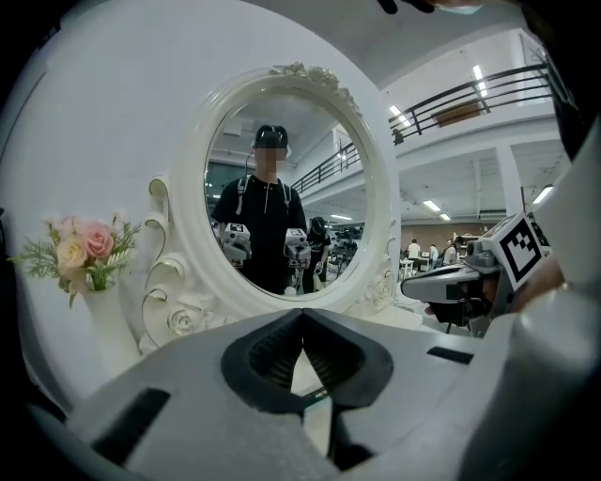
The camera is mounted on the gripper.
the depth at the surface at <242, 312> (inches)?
8.7 inches
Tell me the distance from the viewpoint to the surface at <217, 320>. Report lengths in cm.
21.3 centimetres
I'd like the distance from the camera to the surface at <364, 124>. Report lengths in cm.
36.4 centimetres
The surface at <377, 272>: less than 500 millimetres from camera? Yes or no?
Yes
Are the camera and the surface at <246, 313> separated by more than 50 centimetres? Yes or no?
No
